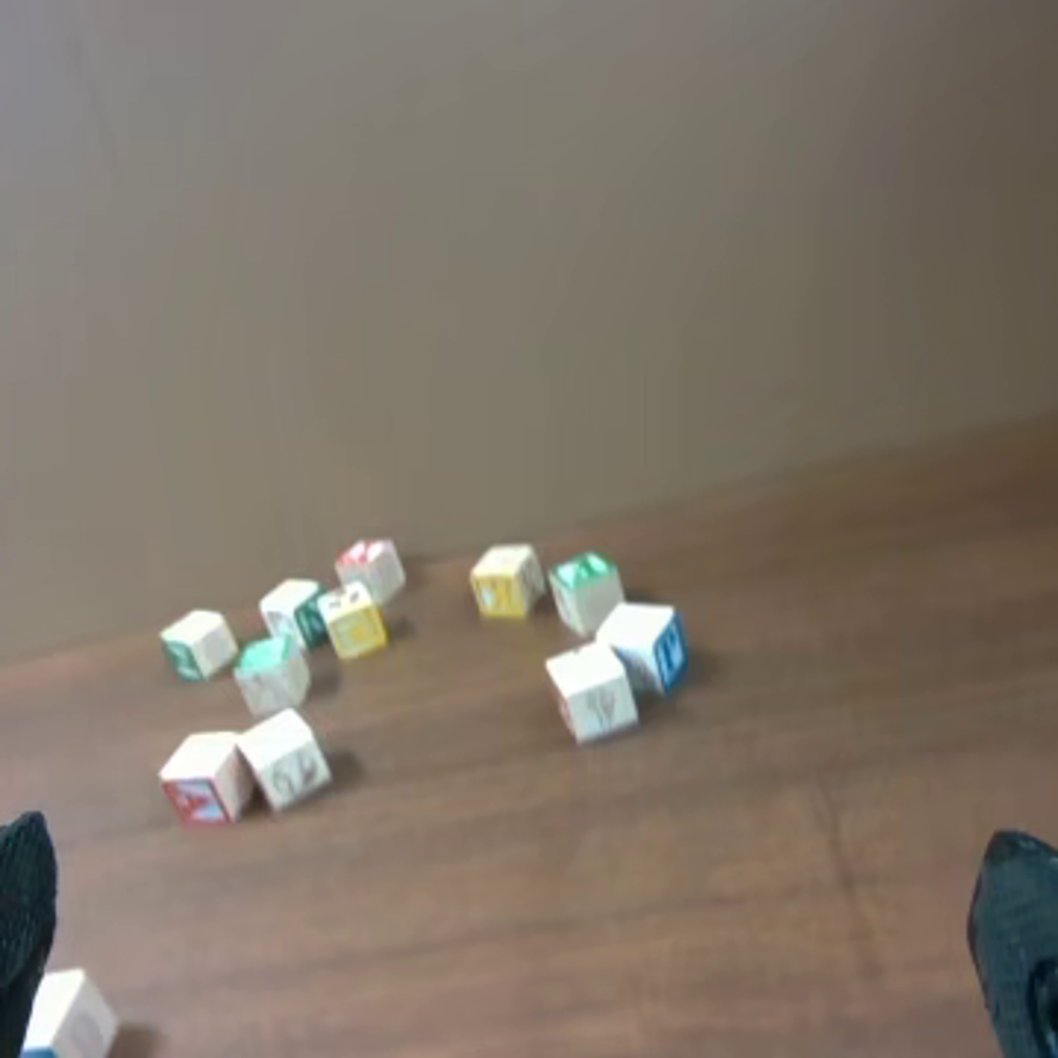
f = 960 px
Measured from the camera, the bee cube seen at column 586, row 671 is 43.2 centimetres away.
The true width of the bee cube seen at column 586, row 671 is 3.3 centimetres.
